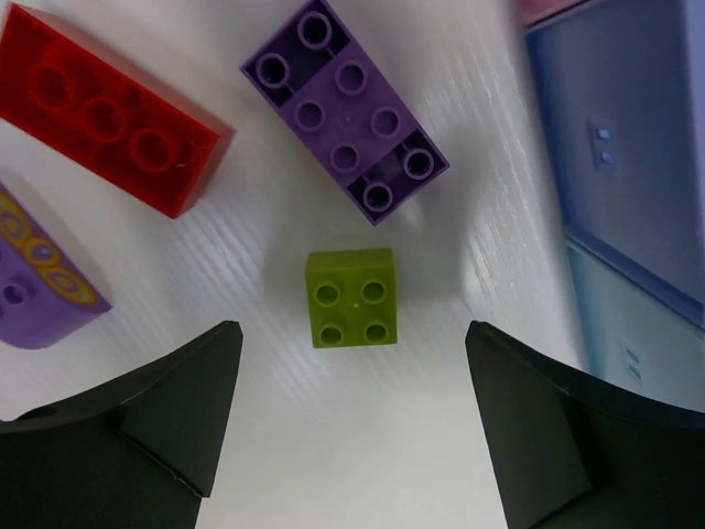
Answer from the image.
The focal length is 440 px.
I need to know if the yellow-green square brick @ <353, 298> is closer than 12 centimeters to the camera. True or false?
False.
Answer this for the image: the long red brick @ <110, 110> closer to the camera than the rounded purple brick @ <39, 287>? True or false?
True.
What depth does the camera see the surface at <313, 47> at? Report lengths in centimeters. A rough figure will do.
12 centimeters.
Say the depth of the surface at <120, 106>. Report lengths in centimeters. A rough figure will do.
13 centimeters.
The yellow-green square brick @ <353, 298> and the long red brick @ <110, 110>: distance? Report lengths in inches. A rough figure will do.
4 inches.
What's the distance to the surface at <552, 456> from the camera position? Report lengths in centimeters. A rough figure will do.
9 centimeters.
